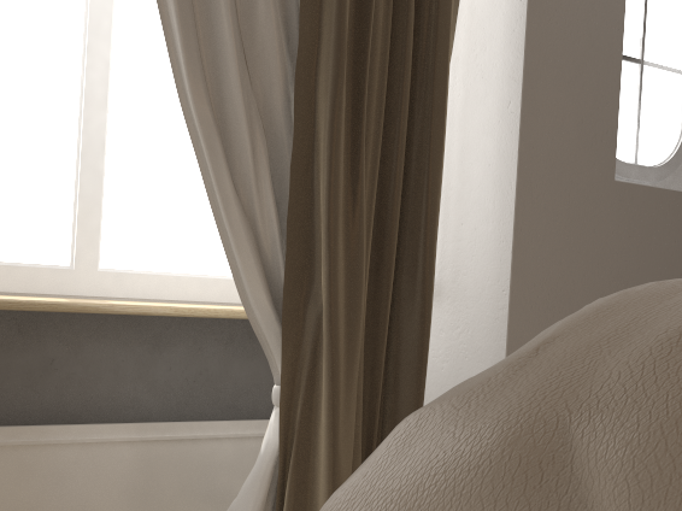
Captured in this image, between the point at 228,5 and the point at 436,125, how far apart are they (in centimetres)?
66

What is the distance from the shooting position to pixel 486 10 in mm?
3118

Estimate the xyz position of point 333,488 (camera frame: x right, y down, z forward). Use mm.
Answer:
(-19, 568, 2590)

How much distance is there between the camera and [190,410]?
3377mm

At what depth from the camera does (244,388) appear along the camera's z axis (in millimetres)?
3503

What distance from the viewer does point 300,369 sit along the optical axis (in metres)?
2.67

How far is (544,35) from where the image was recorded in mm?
3036

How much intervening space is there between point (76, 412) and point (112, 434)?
140mm

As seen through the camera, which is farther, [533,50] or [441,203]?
[441,203]

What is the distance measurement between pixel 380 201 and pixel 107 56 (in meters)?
1.05

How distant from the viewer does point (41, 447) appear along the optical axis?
2951 mm

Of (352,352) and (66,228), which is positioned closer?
(352,352)

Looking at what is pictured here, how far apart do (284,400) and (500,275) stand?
0.74 meters

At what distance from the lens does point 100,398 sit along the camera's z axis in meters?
3.18

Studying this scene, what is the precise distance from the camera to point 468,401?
1.60ft

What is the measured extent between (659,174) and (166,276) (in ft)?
5.59

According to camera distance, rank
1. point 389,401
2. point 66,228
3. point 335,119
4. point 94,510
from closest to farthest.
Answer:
point 335,119 → point 389,401 → point 94,510 → point 66,228

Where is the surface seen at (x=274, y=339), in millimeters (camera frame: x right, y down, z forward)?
(-171, 213, 2709)

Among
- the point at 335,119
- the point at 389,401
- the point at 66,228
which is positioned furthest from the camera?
the point at 66,228

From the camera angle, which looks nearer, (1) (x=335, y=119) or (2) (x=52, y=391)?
(1) (x=335, y=119)

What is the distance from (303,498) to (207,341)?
0.90 meters

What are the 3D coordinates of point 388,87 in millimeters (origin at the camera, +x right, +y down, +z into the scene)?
(124, -446, 2881)

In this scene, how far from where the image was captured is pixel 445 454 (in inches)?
17.6
